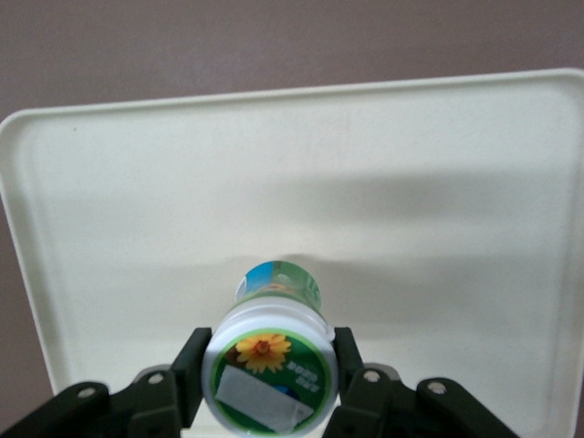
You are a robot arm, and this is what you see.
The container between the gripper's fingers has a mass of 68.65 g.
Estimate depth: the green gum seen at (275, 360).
131 millimetres
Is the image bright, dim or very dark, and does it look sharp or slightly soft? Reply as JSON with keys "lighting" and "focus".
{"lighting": "dim", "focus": "slightly soft"}
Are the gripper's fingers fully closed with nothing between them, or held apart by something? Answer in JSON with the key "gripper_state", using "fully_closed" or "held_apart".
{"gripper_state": "held_apart"}
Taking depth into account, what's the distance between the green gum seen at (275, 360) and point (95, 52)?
217 millimetres
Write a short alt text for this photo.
A black gripper with a white and green container between its fingers above a pale tray.
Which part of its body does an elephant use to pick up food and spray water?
An elephant uses its trunk.
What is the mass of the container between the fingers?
68.65 g
